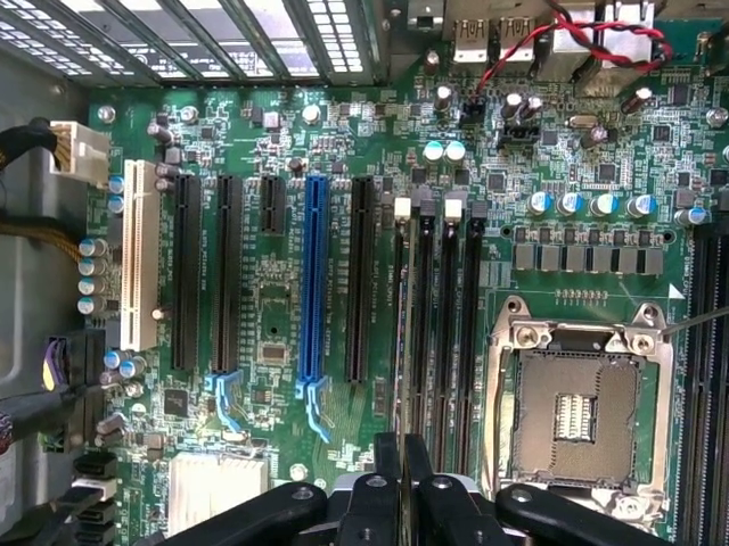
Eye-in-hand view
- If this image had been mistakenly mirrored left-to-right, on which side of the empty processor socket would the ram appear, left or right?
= right
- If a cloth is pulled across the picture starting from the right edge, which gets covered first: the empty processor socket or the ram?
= the empty processor socket
